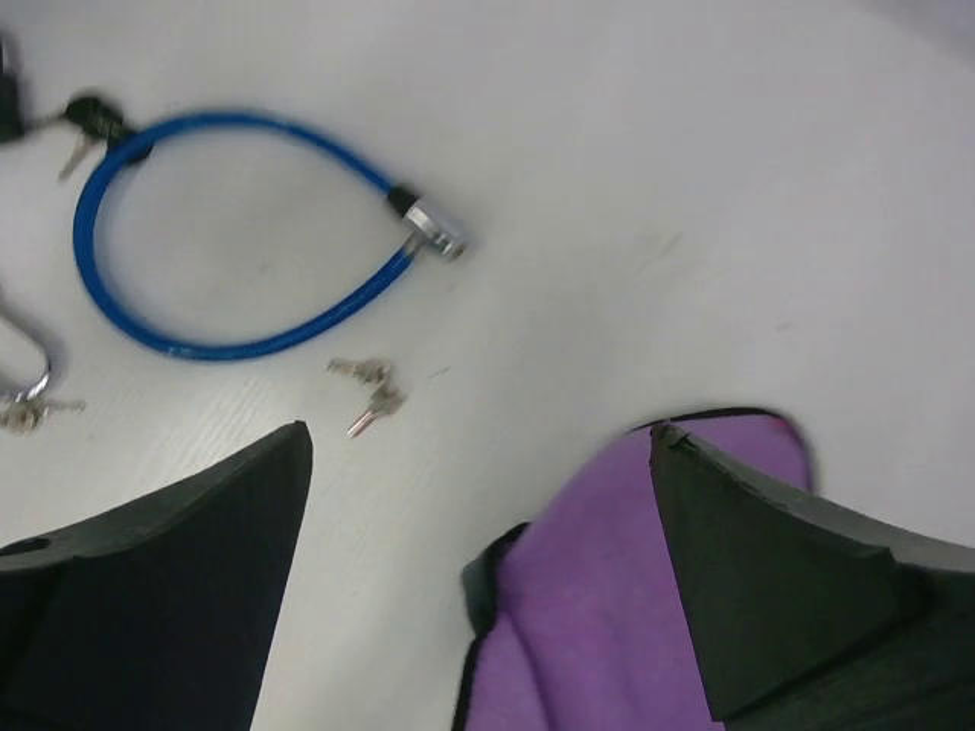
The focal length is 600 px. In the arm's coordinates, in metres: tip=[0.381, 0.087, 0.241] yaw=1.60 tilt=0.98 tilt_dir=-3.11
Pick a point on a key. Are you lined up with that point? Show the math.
Key: pixel (387, 399)
Spot straight below the gripper: (483, 427)
Offset right in the picture ~ -0.063 m
Offset up in the picture ~ 0.019 m
Picture right, in the arm's axes = (cos(yaw), sin(yaw)) = (cos(1.60), sin(1.60)) = (-0.029, 1.000)
Picture up, in the arm's axes = (-sin(yaw), cos(yaw)) = (-1.000, -0.029)
Move = offset right * picture right + offset up * picture up = -0.063 * (-0.029, 1.000) + 0.019 * (-1.000, -0.029) = (-0.017, -0.064) m
Target = tip + move = (0.381, 0.087) + (-0.017, -0.064) = (0.364, 0.023) m
Distance to move = sqrt((-0.017)**2 + (-0.064)**2) = 0.066 m
Lined up (within 0.02 m)? 0.066 >= 0.02, so no
